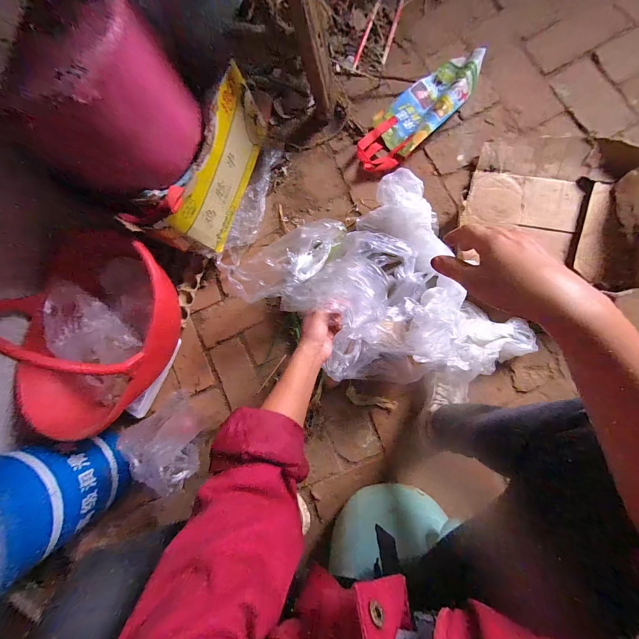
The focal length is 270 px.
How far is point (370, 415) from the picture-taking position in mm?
742

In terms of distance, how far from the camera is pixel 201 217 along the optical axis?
653 mm

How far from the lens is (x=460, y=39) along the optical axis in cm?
79.0

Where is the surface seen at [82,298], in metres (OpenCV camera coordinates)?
(-0.616, -0.055, 0.701)

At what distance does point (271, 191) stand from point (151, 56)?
1.345ft

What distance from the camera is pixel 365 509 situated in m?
0.622

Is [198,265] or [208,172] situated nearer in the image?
[208,172]

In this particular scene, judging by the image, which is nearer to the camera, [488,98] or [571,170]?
[571,170]

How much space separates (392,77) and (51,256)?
1.040 m

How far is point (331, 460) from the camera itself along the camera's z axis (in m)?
0.737

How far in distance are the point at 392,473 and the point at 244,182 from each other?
3.029 feet

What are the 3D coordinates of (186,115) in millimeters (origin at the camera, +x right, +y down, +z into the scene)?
(-263, -406, 536)

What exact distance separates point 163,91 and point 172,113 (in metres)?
0.036

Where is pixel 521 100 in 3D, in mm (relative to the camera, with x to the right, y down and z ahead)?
(567, -615, 760)

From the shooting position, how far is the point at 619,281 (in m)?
0.653

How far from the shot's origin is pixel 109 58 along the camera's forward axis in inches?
15.30

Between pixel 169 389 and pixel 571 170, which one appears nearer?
pixel 571 170

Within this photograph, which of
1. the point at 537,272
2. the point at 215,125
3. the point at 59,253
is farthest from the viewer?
the point at 59,253

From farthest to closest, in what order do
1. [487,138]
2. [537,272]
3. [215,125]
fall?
[487,138] > [215,125] > [537,272]

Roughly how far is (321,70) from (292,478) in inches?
35.52

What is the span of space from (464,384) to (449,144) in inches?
25.96

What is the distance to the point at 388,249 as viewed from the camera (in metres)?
0.569

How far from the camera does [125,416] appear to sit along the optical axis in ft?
2.676
